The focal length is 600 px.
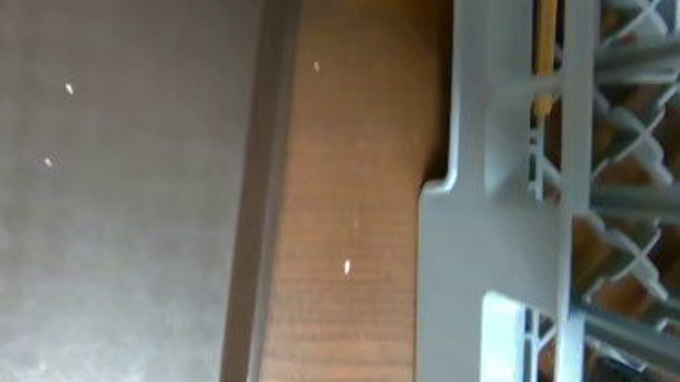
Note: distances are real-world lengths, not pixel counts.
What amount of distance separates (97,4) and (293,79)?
0.286ft

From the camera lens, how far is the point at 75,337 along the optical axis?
0.787 feet

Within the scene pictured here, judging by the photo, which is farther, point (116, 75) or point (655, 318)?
point (655, 318)

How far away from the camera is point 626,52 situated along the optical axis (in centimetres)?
27.1

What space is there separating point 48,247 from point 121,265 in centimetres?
3.1

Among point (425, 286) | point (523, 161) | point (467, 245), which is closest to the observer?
point (523, 161)

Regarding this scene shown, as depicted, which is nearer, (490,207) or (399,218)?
(490,207)

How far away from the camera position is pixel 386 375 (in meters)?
0.274

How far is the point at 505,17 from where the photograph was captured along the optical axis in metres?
0.211

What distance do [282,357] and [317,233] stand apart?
0.188 feet

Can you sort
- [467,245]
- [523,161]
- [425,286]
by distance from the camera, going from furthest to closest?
[425,286], [467,245], [523,161]

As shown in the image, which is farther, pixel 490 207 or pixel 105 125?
pixel 105 125

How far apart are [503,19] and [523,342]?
0.113 metres

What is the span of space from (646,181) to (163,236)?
220 mm

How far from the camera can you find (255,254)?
0.256 meters

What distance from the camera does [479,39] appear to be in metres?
0.219

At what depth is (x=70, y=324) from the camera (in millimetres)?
239

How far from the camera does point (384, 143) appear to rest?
10.59 inches

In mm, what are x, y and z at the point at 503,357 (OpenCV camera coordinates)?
(57, 59, 217)

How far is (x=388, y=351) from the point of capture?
0.273 meters

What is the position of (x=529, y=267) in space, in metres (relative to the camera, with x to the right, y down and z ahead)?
(0.059, 0.024, 0.194)

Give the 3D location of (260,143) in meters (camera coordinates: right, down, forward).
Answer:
(-0.035, -0.020, 0.255)

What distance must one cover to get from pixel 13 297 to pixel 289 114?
0.140 m
